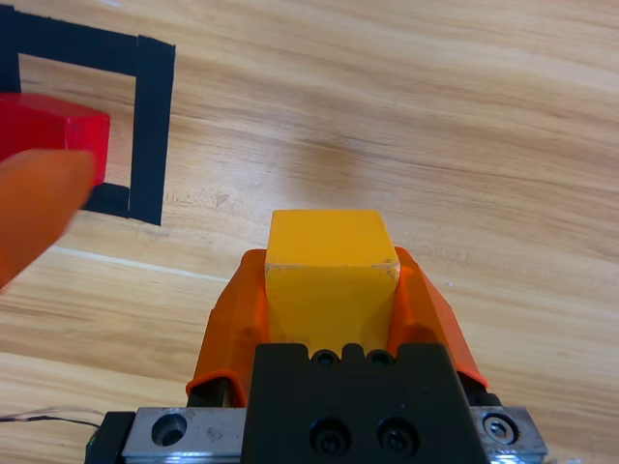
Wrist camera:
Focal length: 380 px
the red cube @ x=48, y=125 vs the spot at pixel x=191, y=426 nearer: the spot at pixel x=191, y=426
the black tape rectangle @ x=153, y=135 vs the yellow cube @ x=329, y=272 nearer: the yellow cube
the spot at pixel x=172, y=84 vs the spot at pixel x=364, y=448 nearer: the spot at pixel x=364, y=448
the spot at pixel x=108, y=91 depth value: 205 mm
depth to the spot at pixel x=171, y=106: 208 mm
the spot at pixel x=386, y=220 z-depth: 230 mm
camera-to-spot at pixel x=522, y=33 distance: 193 mm
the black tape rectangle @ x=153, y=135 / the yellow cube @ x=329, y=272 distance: 151 mm
